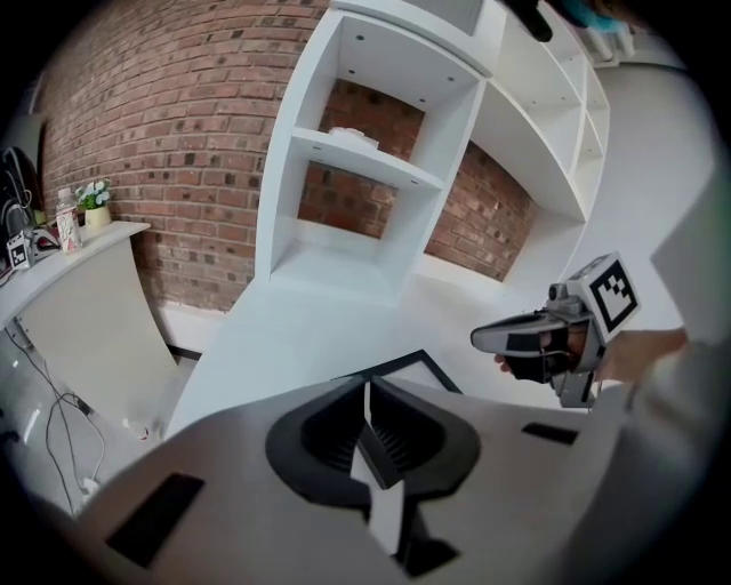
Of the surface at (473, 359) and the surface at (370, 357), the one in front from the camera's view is the surface at (370, 357).
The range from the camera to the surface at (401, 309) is 37.0 centimeters.
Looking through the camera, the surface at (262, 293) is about 26.8 centimeters away.
